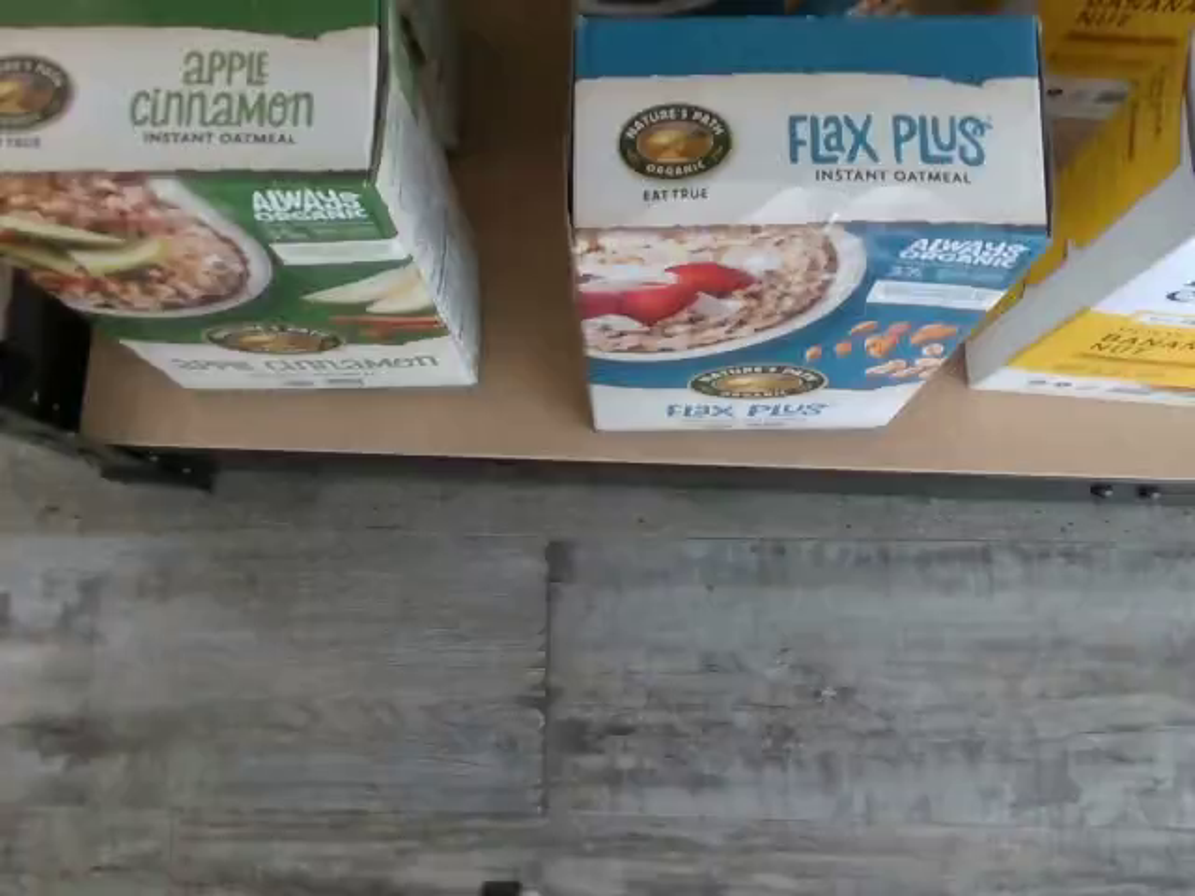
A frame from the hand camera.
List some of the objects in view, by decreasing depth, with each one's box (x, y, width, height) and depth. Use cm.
1. yellow oatmeal box: [967, 58, 228, 345], 36.2 cm
2. green oatmeal box: [0, 0, 480, 390], 29.8 cm
3. blue oatmeal box: [571, 17, 480, 412], 28.8 cm

